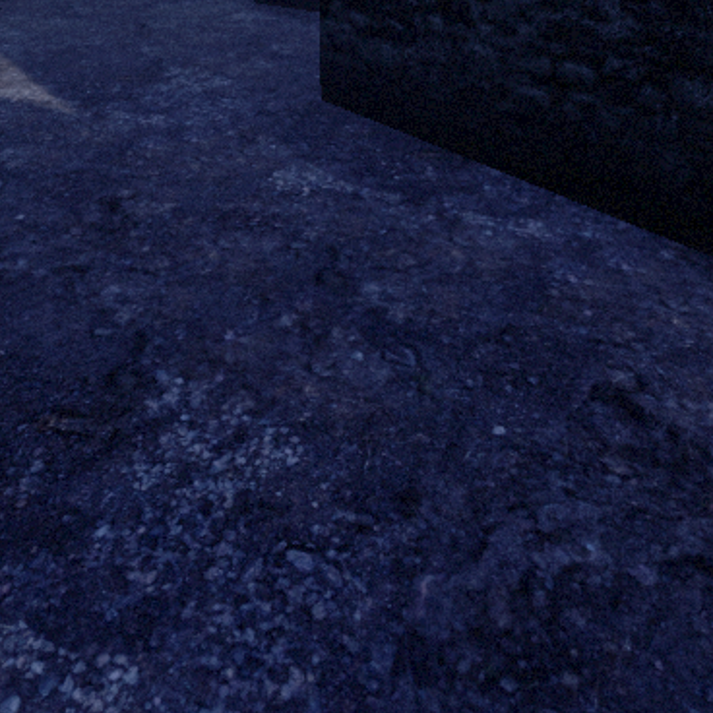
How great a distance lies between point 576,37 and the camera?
3.73m

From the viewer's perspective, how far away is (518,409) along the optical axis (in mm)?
2726

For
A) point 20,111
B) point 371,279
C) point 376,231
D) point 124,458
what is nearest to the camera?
point 124,458

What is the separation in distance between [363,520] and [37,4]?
30.5ft

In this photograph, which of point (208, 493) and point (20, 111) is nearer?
point (208, 493)

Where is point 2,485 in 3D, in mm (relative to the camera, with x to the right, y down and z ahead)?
(-1397, 511, 2335)

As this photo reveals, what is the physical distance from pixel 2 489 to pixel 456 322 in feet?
7.17

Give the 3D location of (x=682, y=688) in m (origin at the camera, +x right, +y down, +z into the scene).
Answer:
(0.96, 0.99, 1.86)

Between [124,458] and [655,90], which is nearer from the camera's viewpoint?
[124,458]

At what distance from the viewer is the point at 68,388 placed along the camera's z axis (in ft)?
9.05

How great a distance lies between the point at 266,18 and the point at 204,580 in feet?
25.0

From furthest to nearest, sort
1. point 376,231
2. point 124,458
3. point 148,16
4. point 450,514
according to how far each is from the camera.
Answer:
1. point 148,16
2. point 376,231
3. point 124,458
4. point 450,514

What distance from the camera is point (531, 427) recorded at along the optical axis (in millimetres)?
2651

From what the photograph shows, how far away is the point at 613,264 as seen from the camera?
3.63m

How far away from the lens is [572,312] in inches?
129

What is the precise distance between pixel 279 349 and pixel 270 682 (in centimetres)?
157

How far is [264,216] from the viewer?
13.2ft

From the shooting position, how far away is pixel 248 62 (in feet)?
21.2

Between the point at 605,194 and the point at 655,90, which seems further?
the point at 605,194

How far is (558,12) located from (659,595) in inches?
127

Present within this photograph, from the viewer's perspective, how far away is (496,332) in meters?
3.14

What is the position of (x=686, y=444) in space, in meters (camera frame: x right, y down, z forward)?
(1.33, 0.37, 2.60)

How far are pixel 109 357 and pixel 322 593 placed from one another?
1.61m
